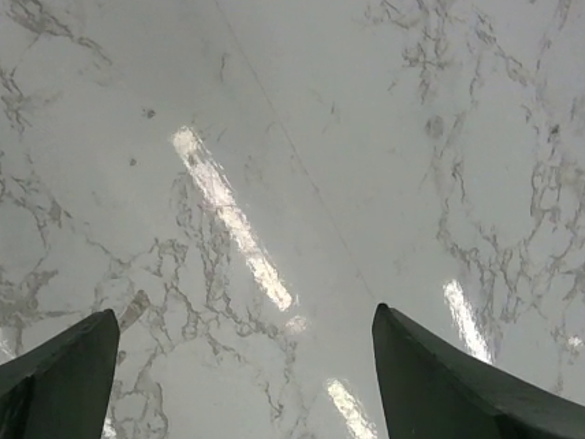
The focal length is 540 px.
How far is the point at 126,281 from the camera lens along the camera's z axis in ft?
0.80

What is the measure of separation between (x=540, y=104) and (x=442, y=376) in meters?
0.29

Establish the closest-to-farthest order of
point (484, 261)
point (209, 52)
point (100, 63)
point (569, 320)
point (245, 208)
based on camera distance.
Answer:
point (100, 63) → point (209, 52) → point (245, 208) → point (484, 261) → point (569, 320)

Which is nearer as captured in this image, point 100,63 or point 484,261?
point 100,63

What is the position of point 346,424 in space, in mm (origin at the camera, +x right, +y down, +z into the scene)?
(32, 124, 319)

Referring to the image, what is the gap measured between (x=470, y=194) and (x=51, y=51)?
242 mm

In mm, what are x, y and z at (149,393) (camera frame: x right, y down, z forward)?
(-71, 87, 257)

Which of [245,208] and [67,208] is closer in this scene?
[67,208]

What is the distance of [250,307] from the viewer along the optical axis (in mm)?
276

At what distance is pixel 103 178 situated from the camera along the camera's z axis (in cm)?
23.1

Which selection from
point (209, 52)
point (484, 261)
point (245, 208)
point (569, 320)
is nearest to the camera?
point (209, 52)

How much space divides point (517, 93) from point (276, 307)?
0.19 m

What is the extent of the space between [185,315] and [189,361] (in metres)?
0.03

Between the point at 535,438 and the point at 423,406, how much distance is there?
4.2cm

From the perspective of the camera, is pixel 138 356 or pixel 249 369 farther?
pixel 249 369

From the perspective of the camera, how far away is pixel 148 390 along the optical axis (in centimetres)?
25.7

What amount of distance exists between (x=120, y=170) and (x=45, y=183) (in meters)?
0.03

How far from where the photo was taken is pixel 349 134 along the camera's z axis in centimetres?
28.6

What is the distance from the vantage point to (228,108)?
0.25 meters

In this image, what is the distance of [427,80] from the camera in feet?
0.99

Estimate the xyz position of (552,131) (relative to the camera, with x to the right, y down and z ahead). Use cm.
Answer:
(16.4, -5.5, 35.5)

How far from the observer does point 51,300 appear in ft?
0.75

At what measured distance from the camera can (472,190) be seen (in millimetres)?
332
